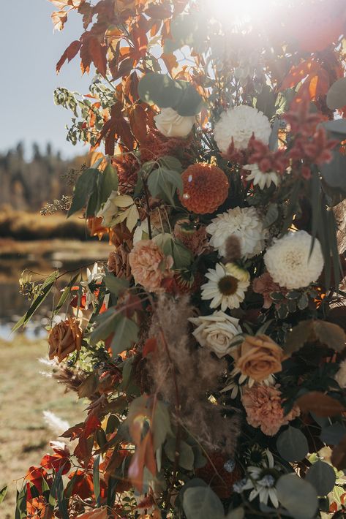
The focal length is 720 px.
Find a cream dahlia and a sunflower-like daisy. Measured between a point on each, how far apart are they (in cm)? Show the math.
Cream dahlia: pixel (295, 260), depth ≈ 92.3 cm
Sunflower-like daisy: pixel (261, 482), depth ≈ 93.5 cm
Gap across the image ≈ 29.2 cm
Depth gap = 93.5 - 92.3 = 1.2 cm
Straight-line distance = √(gap across the image² + depth gap²) = √(29.2² + 1.2²) = 29.2 cm
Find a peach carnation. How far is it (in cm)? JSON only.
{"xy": [266, 408], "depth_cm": 94.8}
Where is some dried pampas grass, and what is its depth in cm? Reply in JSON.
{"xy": [189, 378], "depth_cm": 92.8}
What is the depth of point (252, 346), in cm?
88.7
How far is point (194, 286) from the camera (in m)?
1.031
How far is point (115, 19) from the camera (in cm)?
101.9
